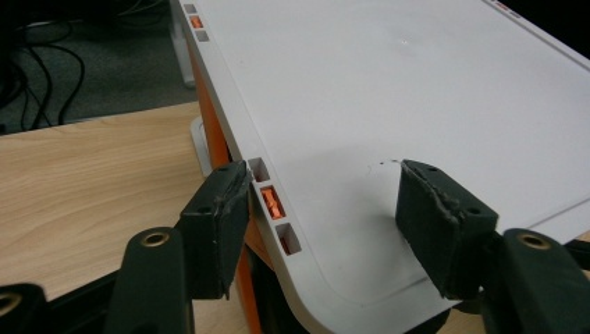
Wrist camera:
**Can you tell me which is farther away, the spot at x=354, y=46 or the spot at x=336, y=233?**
The spot at x=354, y=46

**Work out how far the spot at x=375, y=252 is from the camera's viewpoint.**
10.1 centimetres

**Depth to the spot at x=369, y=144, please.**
15.6 centimetres

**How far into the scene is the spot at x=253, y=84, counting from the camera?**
17.2 centimetres

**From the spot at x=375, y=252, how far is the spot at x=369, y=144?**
6.9 centimetres

